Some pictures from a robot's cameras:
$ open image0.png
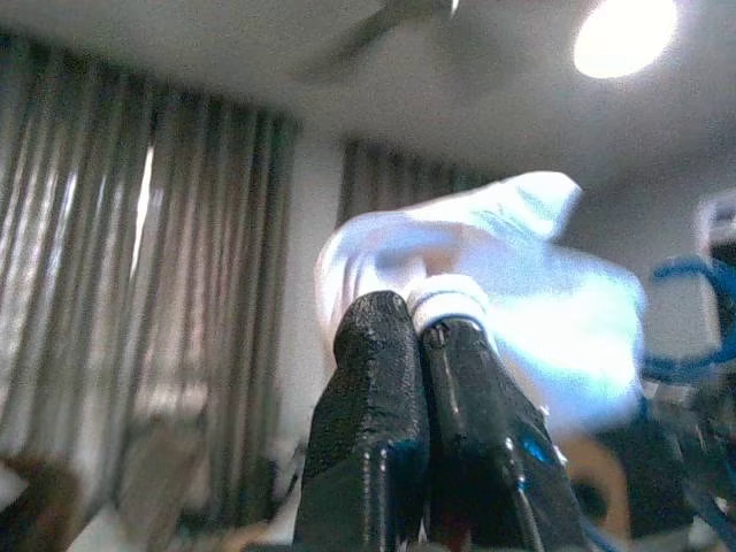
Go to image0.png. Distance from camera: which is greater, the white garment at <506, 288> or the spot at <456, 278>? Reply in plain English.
Comparing the white garment at <506, 288> with the spot at <456, 278>, the object at greater depth is the white garment at <506, 288>.
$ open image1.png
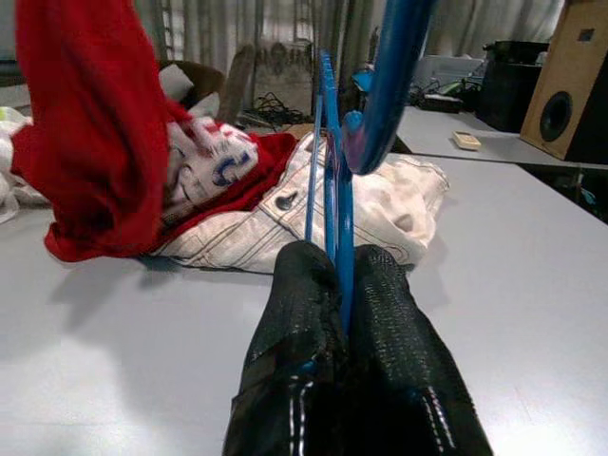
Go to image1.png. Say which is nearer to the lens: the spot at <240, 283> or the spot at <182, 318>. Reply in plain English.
Of the spot at <240, 283> and the spot at <182, 318>, the camera is closer to the spot at <182, 318>.
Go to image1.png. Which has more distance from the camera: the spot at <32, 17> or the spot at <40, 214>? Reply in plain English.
Between the spot at <40, 214> and the spot at <32, 17>, the more distant from the lens is the spot at <40, 214>.
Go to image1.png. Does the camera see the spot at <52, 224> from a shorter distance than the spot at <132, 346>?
Nope
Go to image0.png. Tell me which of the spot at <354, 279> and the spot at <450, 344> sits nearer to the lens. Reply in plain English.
Of the two, the spot at <354, 279> and the spot at <450, 344>, the one nearest the camera is the spot at <450, 344>.
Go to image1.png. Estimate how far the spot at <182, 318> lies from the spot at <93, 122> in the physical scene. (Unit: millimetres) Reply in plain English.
The direct distance between the spot at <93, 122> and the spot at <182, 318> works out to 170 millimeters.
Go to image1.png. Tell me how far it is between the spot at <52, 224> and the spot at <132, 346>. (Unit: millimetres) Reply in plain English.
A straight line from the spot at <52, 224> to the spot at <132, 346> would be 202 millimeters long.
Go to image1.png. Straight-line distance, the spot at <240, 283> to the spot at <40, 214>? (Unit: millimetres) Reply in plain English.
The spot at <240, 283> and the spot at <40, 214> are 292 millimeters apart.
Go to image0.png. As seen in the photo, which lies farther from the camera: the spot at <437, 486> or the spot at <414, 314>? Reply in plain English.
Comparing the spot at <437, 486> with the spot at <414, 314>, the object at greater depth is the spot at <414, 314>.
